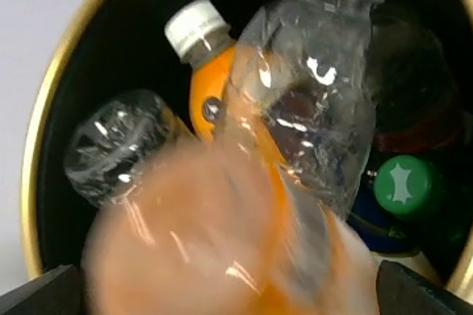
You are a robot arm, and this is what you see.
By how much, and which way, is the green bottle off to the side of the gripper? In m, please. right: 0.097 meters
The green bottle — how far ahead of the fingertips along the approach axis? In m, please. 0.084 meters
